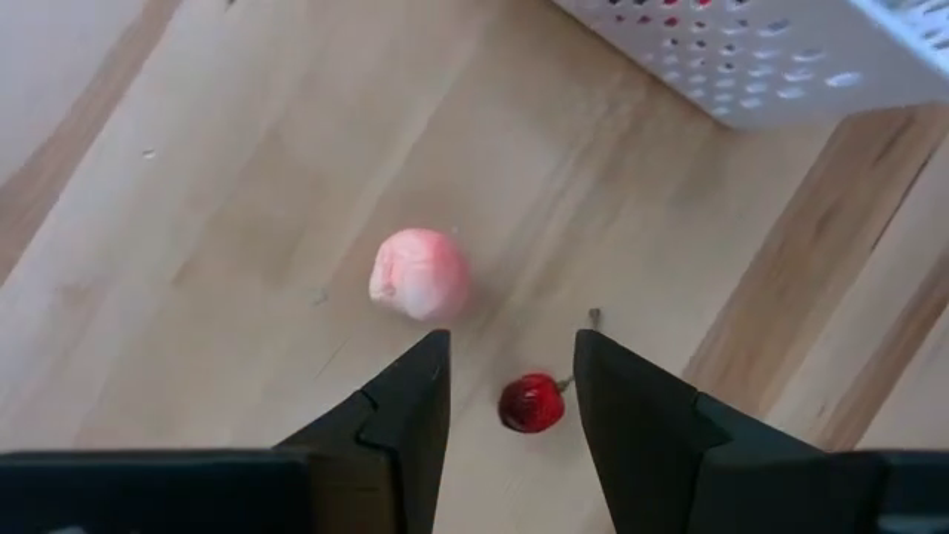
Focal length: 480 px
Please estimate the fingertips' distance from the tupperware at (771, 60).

103 mm, roughly.

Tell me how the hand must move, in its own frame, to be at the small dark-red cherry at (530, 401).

It's 8 mm right, 44 mm down and 44 mm forward.

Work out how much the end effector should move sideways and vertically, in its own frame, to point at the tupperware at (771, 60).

To line the gripper up with the tupperware at (771, 60) in its own frame, it should move 68 mm right and 65 mm up.

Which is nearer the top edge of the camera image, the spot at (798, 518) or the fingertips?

The fingertips are nearer the top of the camera image than the spot at (798, 518).

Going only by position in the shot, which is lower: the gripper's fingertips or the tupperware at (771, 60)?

In the shot, the gripper's fingertips appear lower than the tupperware at (771, 60).

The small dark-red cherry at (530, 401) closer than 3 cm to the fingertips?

No.

